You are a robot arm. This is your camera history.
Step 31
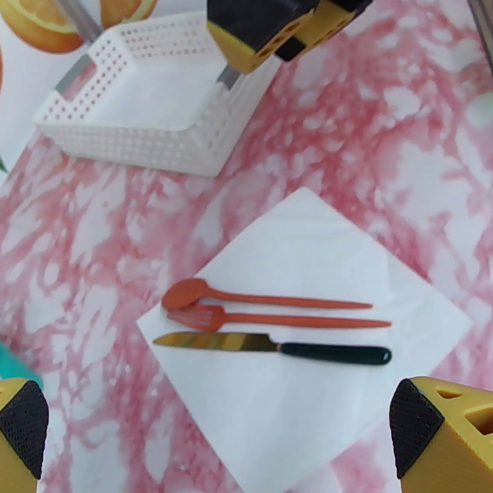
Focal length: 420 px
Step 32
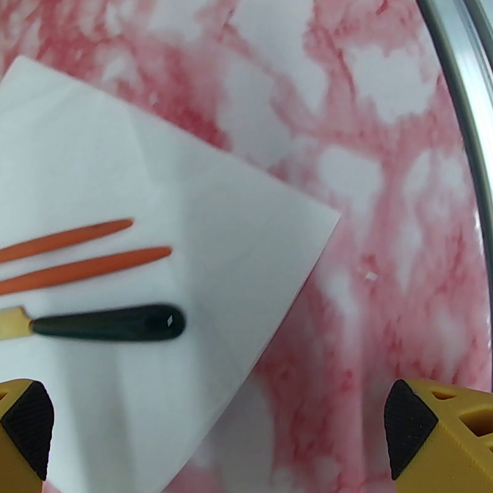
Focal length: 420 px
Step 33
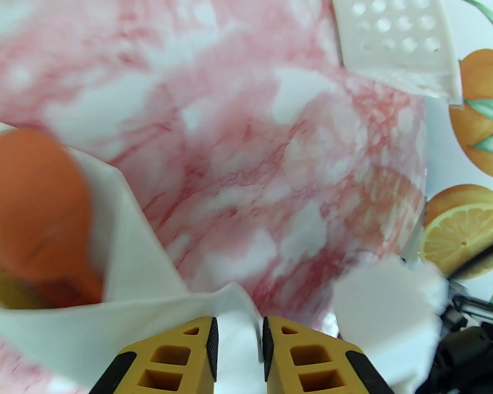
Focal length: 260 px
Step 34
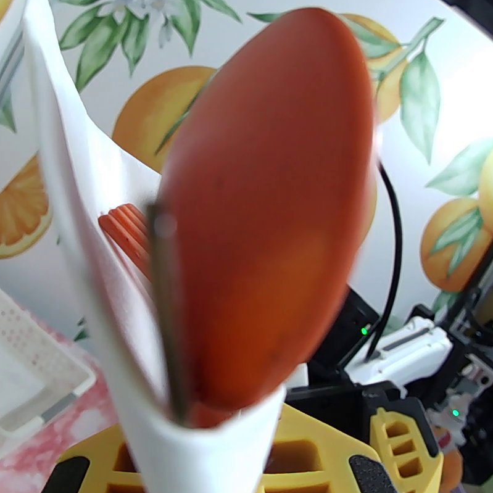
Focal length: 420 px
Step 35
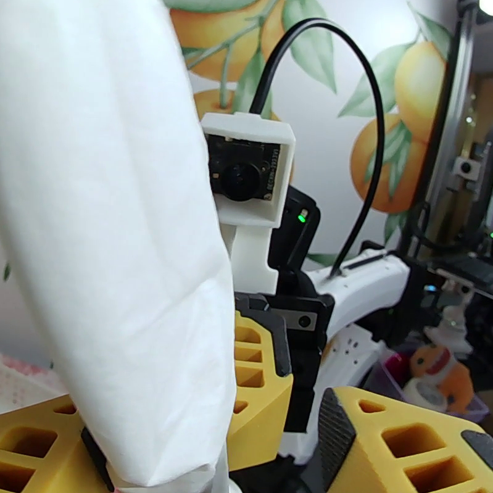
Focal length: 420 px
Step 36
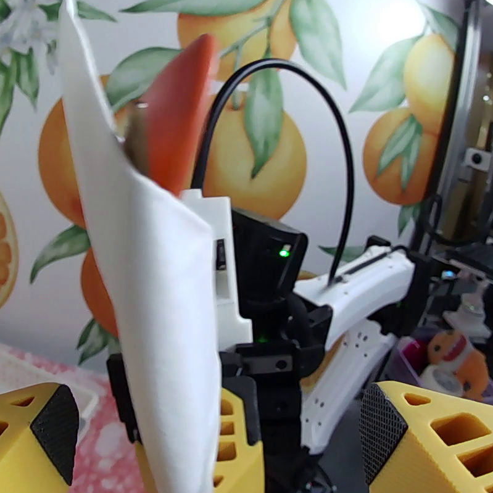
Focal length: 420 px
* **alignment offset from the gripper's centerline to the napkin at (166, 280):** Left 0.3 centimetres, then up 4.5 centimetres.
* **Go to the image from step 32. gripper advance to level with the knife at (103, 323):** 5.7 centimetres.
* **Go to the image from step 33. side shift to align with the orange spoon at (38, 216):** Left 5.6 centimetres.
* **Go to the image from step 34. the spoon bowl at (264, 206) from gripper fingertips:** 5.2 centimetres.
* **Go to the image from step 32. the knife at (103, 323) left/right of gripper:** Left.
